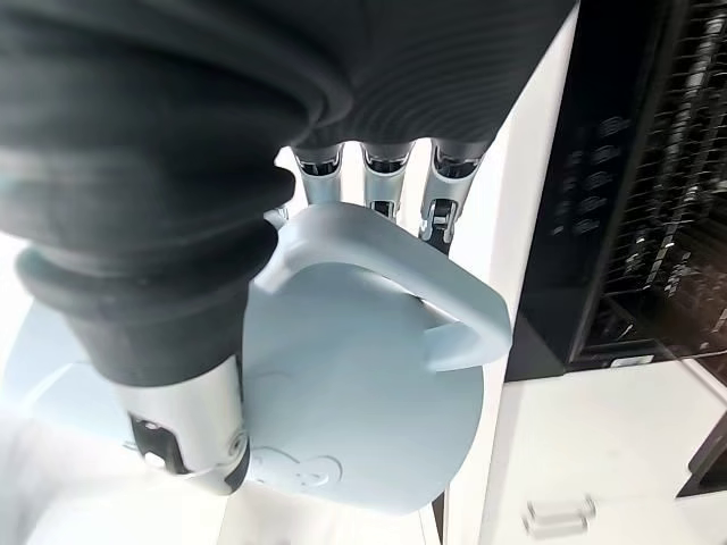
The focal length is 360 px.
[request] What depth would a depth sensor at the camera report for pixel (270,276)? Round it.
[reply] about 10 cm
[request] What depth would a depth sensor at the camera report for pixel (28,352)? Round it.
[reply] about 10 cm
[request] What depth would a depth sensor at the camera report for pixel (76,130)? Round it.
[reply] about 4 cm
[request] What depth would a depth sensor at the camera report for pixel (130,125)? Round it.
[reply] about 4 cm
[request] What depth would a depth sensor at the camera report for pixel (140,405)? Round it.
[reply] about 7 cm
